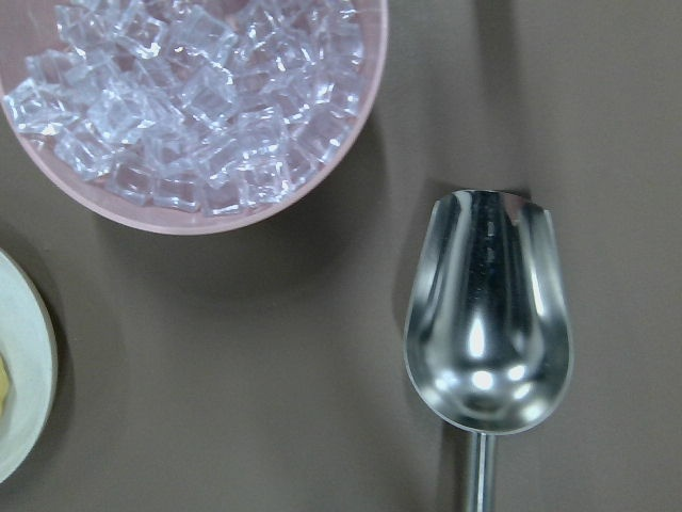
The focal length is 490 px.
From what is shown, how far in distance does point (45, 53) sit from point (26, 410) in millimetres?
245

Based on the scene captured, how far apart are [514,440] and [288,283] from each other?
0.187 meters

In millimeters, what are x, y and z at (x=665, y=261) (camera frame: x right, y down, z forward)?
(212, 5, 322)

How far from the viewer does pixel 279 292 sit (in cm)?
34.0

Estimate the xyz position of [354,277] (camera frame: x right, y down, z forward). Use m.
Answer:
(0.008, 0.016, 0.336)

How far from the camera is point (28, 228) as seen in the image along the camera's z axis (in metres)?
0.349

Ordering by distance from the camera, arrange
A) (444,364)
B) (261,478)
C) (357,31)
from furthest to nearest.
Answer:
1. (261,478)
2. (444,364)
3. (357,31)

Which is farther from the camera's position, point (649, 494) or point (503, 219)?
point (649, 494)

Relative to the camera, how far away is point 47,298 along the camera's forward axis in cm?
35.1

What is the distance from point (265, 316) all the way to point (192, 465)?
0.121 meters

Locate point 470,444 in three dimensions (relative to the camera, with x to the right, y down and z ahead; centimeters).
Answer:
(8.8, 13.0, 33.7)

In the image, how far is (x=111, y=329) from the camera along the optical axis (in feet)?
1.147

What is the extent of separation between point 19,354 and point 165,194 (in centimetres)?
18.6

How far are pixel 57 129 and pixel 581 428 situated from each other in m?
0.369

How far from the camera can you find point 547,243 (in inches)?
11.76

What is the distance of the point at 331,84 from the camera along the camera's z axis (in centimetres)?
27.1

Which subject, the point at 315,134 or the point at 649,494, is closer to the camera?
the point at 315,134

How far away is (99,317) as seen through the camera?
0.350m

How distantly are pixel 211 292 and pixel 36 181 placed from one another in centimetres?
14.7

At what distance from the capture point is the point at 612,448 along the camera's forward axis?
1.087ft

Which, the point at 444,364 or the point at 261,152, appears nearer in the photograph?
the point at 261,152

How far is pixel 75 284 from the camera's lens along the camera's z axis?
0.349 m

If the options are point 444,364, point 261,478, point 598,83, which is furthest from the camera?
point 261,478
